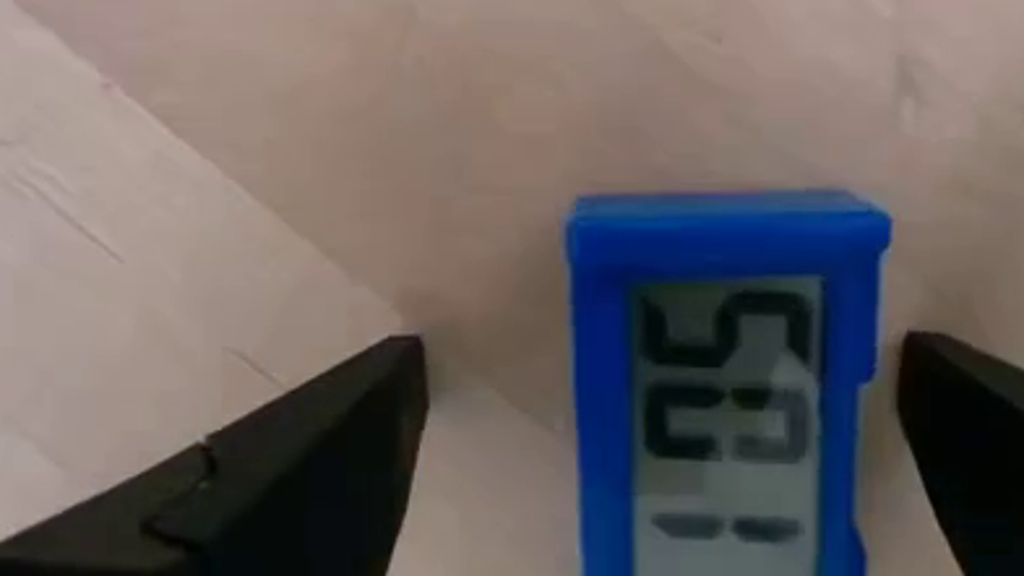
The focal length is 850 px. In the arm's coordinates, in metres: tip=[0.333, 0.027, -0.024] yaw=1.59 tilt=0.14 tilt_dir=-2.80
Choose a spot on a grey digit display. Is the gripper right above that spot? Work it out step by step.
Grey digit display: pixel (728, 426)
Spot straight below the gripper: (674, 368)
Error right in the picture ≈ 0.004 m
Error up in the picture ≈ 0.004 m
Picture right, in the arm's axes = (cos(yaw), sin(yaw)) = (cos(1.59), sin(1.59)) = (-0.019, 1.000)
Picture up, in the arm's axes = (-sin(yaw), cos(yaw)) = (-1.000, -0.019)
Move = error right * picture right + error up * picture up = 0.004 * (-0.019, 1.000) + 0.004 * (-1.000, -0.019) = (-0.004, 0.004) m
Goal = tip + move = (0.333, 0.027) + (-0.004, 0.004) = (0.329, 0.031) m
Length of the move = sqrt((-0.004)^2 + 0.004^2) = 0.006 m
Lined up (within 0.02 m)? 0.006 < 0.02, so yes
